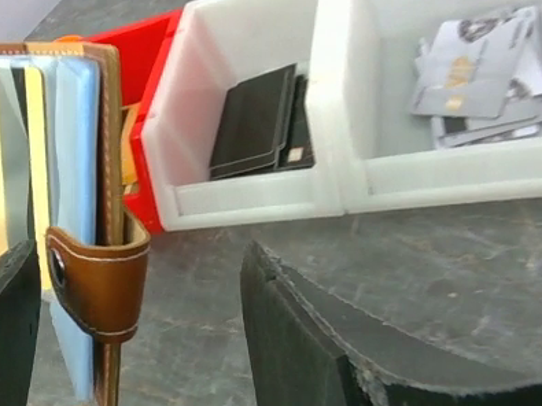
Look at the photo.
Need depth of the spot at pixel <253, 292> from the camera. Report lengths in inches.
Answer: 5.4 in
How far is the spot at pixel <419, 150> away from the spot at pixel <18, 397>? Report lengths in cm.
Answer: 31.6 cm
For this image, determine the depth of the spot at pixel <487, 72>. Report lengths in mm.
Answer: 396 mm
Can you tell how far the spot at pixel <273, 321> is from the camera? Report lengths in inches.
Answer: 4.5 in
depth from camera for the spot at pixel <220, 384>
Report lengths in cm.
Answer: 34.2 cm
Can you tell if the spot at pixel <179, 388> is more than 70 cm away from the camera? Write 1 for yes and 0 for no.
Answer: 0
